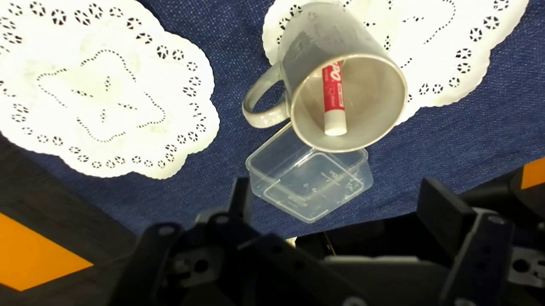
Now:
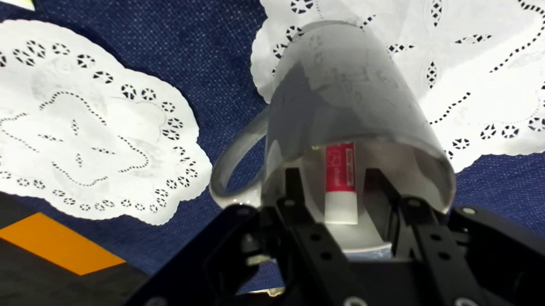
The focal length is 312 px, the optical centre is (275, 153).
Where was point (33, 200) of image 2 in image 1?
[47, 158]
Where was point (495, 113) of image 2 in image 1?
[428, 75]
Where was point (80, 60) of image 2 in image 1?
[129, 22]
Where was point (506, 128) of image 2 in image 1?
[435, 86]
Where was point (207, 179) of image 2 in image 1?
[213, 132]
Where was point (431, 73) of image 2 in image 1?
[387, 43]
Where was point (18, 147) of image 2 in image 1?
[49, 102]
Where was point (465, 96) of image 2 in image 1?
[408, 60]
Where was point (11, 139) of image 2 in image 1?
[44, 94]
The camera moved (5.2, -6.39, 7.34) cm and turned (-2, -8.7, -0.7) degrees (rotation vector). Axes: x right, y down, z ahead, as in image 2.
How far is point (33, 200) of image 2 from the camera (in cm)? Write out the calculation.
Same point in image 1: (47, 158)
Lens distortion: small
With the camera's turn undone = (47, 158) rotated by (2, 8.7, 0.7) degrees = (113, 145)
Disparity in x = 113 - 33 = 80 px
Pixels from centre = 113 - 275 = -162 px
Depth = (focal length · move right - pixels from centre · move ahead) / disparity = (312 · 5.2 - (-162) · 7.34) / 80 = (1622.4 - (-1189.08)) / 80 = 2811.48 / 80 = 35.1 cm
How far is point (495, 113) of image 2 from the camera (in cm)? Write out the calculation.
Same point in image 1: (428, 75)
Lens distortion: small
With the camera's turn undone = (428, 75) rotated by (2, 8.7, 0.7) degrees = (495, 58)
Disparity in y = 58 - 113 = -55 px
Pixels from centre = 58 - 153 = -95 px
Depth = (focal length · move down - pixels from centre · move ahead) / disparity = (312 · (-6.39) - (-95) · 7.34) / (-55) = (-1993.68 - (-697.3)) / (-55) = -1296.38 / (-55) = 23.6 cm
